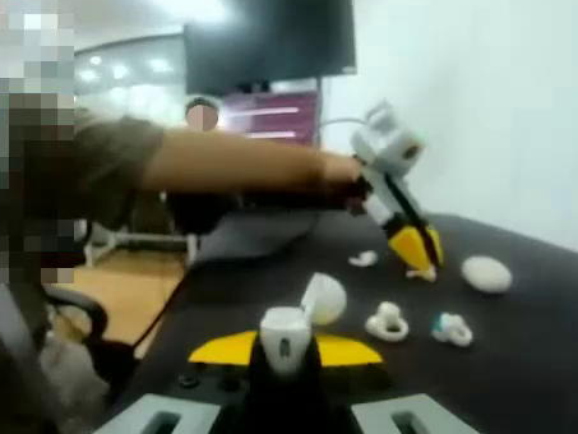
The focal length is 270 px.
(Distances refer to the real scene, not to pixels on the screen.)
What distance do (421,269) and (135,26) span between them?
3.127 meters

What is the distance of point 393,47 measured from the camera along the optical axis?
3.165ft

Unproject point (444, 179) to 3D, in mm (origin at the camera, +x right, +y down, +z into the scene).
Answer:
(518, -123, 791)

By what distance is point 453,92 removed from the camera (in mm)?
682

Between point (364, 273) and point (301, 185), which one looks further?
point (301, 185)

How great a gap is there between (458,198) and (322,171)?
617 mm

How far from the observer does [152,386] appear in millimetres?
104

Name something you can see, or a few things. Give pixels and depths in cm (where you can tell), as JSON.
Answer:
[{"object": "dark screen", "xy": [272, 31], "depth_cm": 67.5}, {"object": "white wall", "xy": [542, 70]}, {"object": "white earphone", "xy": [286, 335], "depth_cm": 9.9}, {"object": "oval case", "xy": [488, 275], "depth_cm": 20.7}]

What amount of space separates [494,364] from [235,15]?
1.015 metres

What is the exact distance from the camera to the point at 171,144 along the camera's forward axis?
0.272 metres

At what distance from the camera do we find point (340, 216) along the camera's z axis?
640mm

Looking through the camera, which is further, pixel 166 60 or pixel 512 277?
pixel 166 60

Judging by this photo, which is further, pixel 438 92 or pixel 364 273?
pixel 438 92

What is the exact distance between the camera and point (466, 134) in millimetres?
661

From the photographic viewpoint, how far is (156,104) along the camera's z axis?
2.250 m

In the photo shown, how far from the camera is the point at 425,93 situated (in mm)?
827

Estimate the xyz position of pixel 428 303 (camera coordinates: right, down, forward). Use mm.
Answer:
(119, 74, 203)

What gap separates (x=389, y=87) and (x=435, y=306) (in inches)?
44.37
